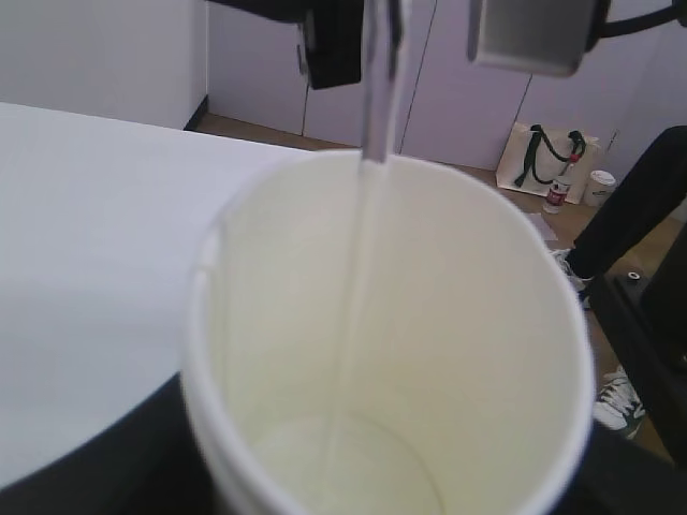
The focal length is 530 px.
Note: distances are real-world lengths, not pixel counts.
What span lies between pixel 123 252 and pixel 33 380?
0.332ft

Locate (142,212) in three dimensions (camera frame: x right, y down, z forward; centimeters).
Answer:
(-14.1, -1.9, 37.0)

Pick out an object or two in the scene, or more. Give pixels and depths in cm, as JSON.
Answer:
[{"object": "brown floor", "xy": [268, 134], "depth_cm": 204.6}]

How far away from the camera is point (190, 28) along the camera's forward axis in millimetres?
1643

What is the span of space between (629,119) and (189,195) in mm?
2042

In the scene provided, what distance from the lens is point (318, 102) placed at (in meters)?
1.99

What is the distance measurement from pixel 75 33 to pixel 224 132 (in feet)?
3.41

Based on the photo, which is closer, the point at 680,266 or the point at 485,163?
the point at 680,266

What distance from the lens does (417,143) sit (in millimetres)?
2099

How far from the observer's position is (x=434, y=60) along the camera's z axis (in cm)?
189.6

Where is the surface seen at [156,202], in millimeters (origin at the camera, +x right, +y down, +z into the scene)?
(-136, -27, 383)

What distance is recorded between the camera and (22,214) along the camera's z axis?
0.35 metres

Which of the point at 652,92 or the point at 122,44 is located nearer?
the point at 122,44

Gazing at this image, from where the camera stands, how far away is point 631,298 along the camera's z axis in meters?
0.33

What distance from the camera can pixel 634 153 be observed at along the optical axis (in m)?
2.08

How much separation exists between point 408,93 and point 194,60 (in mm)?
769

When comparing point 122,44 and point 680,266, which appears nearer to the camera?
point 680,266

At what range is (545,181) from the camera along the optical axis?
206.2cm
